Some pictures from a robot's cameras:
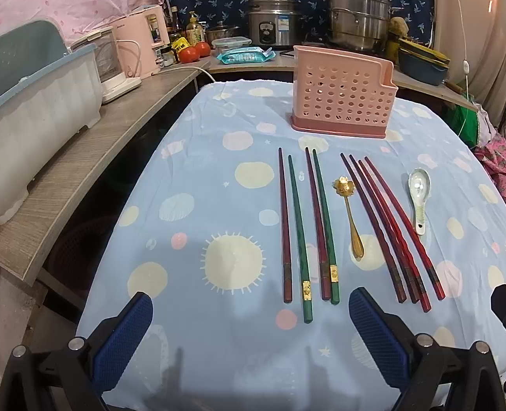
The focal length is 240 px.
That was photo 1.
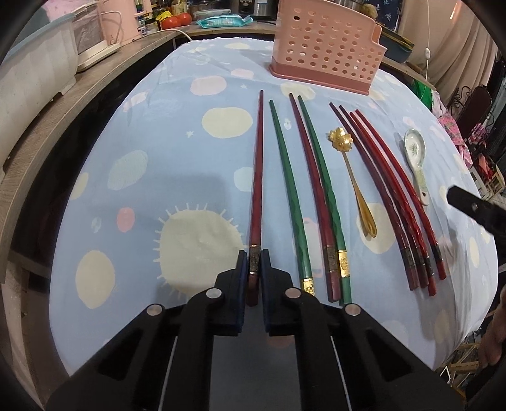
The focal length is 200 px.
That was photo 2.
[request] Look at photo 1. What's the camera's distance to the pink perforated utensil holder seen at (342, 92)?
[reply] 34.3 cm
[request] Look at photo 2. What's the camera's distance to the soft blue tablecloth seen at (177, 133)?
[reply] 17.7 cm
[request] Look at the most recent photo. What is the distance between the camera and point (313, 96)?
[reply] 22.7 cm
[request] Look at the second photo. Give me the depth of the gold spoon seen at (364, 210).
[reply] 14.6 cm
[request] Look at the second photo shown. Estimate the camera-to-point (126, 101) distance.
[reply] 21.6 cm
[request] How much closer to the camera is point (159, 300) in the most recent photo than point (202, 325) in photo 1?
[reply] 8.5 cm
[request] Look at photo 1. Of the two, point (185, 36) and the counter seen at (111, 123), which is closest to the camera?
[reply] the counter seen at (111, 123)
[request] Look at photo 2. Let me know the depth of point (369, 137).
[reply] 19.2 cm
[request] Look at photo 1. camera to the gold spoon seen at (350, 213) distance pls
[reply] 27.3 cm
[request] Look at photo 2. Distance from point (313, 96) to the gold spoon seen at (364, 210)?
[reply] 17.4 cm
